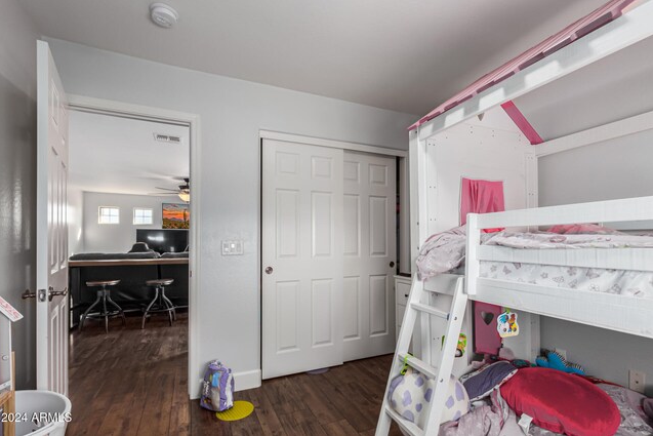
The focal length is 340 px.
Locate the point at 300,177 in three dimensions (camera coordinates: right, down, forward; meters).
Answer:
(-0.22, -0.35, 2.89)

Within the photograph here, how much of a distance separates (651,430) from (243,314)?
2366 mm

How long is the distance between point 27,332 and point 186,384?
1.22 metres

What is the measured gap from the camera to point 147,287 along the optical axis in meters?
5.00

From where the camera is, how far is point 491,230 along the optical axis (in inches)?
79.2

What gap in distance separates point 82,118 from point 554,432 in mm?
4678

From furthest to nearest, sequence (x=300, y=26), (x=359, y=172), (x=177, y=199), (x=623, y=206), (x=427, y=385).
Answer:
(x=177, y=199), (x=359, y=172), (x=300, y=26), (x=427, y=385), (x=623, y=206)

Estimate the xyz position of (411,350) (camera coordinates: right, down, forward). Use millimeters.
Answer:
(587, 913, 2314)

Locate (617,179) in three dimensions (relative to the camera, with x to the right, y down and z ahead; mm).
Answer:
(1648, -221, 1896)

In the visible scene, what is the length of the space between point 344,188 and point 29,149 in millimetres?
2232

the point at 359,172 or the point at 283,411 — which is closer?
the point at 283,411

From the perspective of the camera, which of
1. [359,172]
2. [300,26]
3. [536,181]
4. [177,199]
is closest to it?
[300,26]

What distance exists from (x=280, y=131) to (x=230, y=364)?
6.17 ft

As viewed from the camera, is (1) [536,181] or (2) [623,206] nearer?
(2) [623,206]

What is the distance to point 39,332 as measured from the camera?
4.70 ft

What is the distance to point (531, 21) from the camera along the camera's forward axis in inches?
74.7

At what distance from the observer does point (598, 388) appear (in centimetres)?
158

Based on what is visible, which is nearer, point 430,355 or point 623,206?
point 623,206

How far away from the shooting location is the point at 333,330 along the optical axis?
299 cm

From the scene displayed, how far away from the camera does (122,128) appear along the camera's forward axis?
3.96 m

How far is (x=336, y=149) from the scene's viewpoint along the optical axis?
9.94 feet

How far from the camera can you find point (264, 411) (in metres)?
2.24

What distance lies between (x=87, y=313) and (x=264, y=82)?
3.85 meters
